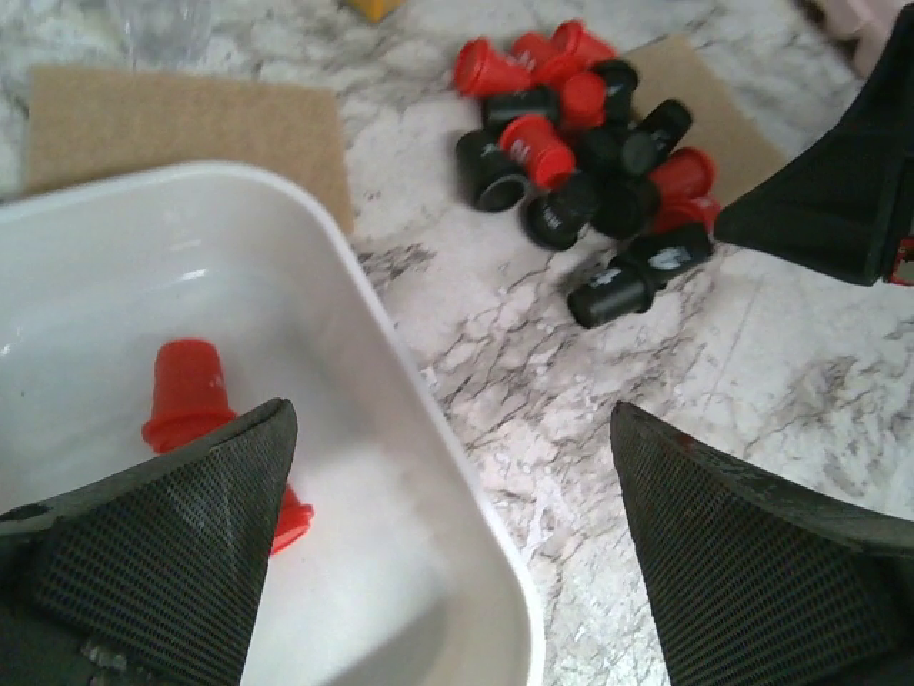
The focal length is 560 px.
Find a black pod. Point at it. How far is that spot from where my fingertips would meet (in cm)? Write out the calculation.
Where the fingertips would meet: at (432, 412), depth: about 15.0 cm
Black pod: at (496, 185), depth: about 31.0 cm
Forward = object depth - fingertip depth = 31.0 - 15.0 = 16.0 cm
Right of the fingertips: about 2.8 cm
Down from the fingertips: about -10.7 cm
Total distance = sqrt(forward^2 + right^2 + down^2) = sqrt(16.0^2 + 2.8^2 + (-10.7)^2) = 19.5 cm
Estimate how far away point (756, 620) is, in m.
0.077
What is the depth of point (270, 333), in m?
0.267
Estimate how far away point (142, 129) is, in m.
0.278
